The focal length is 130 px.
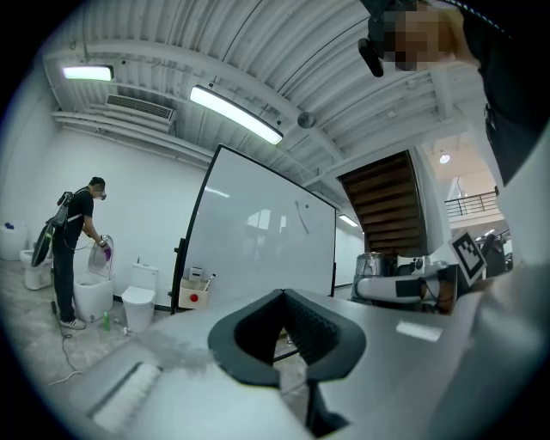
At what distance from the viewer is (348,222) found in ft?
12.09

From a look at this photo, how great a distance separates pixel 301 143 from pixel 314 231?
151.4 centimetres

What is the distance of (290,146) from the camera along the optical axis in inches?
74.98

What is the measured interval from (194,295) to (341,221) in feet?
12.80

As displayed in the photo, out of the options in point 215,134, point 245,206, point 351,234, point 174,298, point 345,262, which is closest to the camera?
point 174,298

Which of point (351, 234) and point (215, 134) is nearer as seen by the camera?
point (215, 134)

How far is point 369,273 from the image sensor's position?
6.528ft

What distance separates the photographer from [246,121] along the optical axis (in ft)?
4.06

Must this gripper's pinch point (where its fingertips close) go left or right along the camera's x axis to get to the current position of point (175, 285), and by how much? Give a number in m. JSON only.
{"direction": "left", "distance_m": 0.447}

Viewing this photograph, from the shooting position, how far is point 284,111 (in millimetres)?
1222

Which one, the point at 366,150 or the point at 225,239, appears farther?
the point at 366,150

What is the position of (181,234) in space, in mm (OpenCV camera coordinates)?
(-1602, 217, 1890)

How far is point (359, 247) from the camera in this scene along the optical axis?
13.377 feet

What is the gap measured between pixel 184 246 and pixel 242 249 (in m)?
0.29

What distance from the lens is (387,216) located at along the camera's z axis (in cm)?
222.7

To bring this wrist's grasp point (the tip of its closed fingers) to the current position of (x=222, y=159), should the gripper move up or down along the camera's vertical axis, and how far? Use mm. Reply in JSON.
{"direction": "up", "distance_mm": 410}

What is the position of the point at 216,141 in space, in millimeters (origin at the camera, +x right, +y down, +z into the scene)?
(-1056, -1388, 1918)

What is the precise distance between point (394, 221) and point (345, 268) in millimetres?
1902

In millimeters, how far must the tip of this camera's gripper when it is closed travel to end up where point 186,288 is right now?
553

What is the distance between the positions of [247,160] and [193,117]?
1697mm

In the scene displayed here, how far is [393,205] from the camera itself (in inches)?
78.18

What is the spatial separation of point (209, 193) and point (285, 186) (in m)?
0.53

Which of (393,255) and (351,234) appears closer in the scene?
(393,255)

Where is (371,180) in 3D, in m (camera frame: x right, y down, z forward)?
(1.710, -0.749, 1.989)

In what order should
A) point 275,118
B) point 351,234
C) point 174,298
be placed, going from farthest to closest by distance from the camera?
point 351,234 → point 275,118 → point 174,298

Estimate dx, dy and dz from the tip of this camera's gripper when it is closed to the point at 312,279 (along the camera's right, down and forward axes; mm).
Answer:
(270, 410, 847)

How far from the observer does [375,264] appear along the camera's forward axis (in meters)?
1.97
